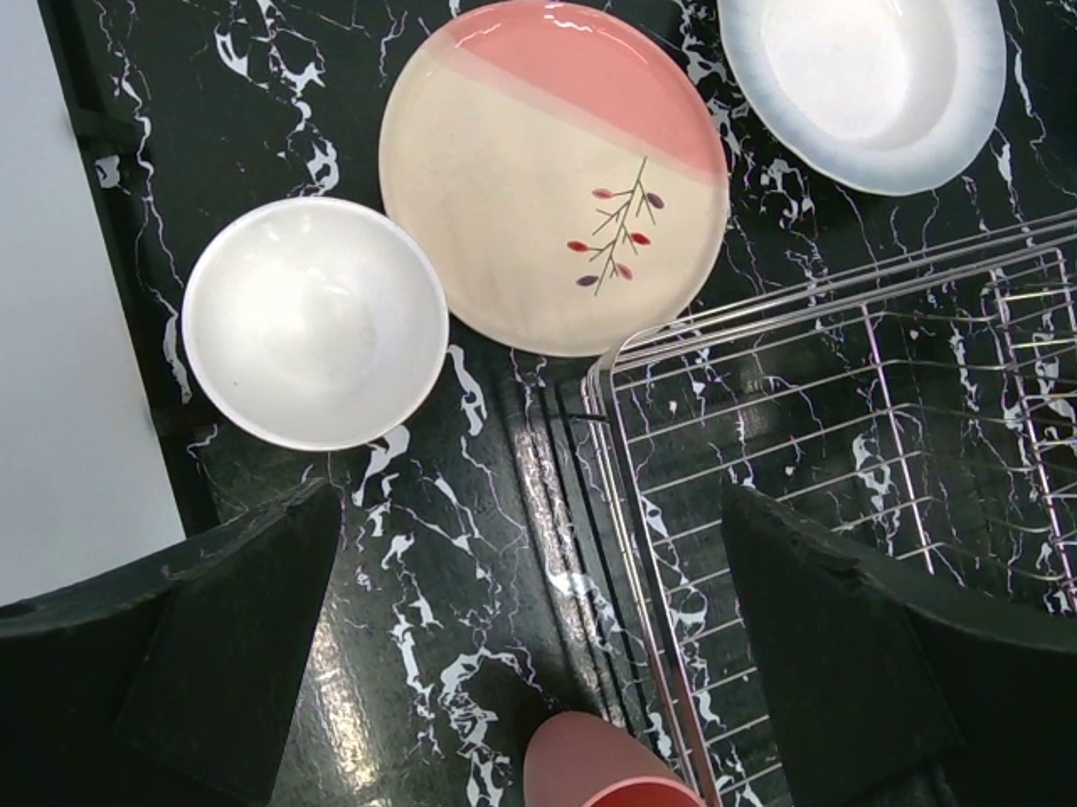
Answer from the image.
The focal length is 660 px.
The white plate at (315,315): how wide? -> 11.6 cm
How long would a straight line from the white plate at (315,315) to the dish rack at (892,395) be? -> 37.3 cm
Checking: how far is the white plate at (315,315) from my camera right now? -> 34.1 cm
